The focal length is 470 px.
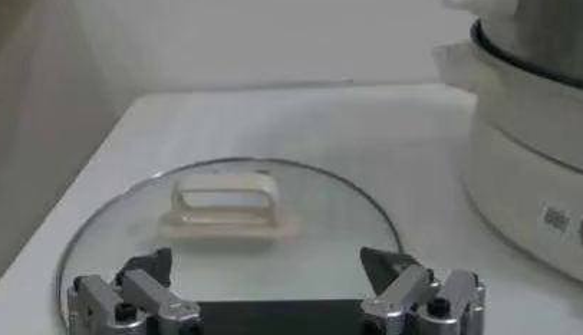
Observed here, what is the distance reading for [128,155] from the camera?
544 millimetres

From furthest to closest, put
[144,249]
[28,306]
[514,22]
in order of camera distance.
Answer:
[144,249] > [28,306] > [514,22]

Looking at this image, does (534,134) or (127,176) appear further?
(127,176)

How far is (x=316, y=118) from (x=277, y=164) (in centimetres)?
13.2

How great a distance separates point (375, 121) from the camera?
0.604m

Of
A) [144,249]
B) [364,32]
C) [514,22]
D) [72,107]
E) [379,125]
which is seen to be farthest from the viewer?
[72,107]

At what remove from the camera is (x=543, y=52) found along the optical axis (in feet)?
1.010

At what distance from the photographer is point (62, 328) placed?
1.094 ft

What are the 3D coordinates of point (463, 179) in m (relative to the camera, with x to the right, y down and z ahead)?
(0.168, 0.011, 0.486)

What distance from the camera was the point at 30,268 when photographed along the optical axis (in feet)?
1.272

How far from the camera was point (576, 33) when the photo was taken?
286 mm

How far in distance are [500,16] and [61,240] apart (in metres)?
0.403

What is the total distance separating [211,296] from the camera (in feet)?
1.190

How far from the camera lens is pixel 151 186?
48.4cm

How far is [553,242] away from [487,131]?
9.2 cm

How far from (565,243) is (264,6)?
18.50 inches

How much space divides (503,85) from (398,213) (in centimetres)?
15.0

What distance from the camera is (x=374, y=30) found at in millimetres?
664

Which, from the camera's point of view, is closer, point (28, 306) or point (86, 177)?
point (28, 306)

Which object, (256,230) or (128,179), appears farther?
(128,179)

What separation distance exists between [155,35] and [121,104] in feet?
0.429

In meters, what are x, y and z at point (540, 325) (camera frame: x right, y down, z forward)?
(0.163, 0.104, 0.333)

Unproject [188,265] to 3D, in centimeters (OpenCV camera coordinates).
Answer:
(-8.6, 8.1, 38.9)
